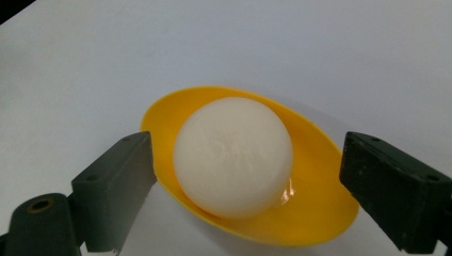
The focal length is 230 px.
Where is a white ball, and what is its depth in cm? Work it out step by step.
Pixel: (232, 152)
Opposite edges: (232, 97), (232, 218)
Size in pixels = 218 - 97 = 121 px
Physical size: about 6.6 cm
Depth = focal length * physical size / size in pixels = 230 * 6.6 / 121 = 12.5 cm
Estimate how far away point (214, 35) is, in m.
0.24
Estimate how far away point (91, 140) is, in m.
0.21
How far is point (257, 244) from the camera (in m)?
0.16
